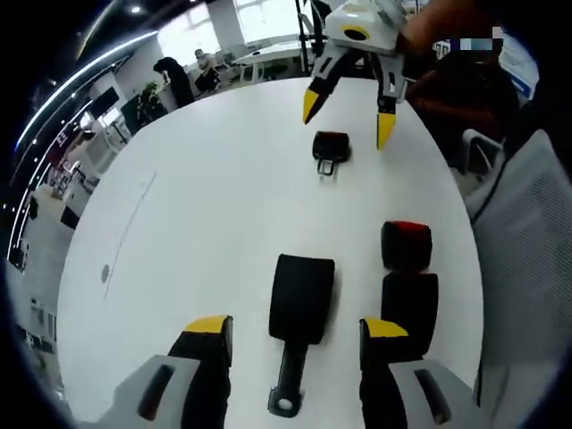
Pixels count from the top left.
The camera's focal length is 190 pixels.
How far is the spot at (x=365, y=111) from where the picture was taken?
That's 0.326 m.
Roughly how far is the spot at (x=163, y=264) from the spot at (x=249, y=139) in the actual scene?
Estimated: 0.257 m.
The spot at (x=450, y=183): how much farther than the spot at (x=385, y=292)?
Something like 0.071 m.
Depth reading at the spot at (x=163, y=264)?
It's roughly 0.214 m from the lens.
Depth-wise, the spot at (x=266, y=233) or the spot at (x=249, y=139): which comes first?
Should be the spot at (x=266, y=233).
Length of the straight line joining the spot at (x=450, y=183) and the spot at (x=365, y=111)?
Best guess: 0.230 m.
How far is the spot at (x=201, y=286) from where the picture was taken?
Around 0.194 m.
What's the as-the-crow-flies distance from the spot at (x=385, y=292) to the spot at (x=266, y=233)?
Looks like 0.140 m.
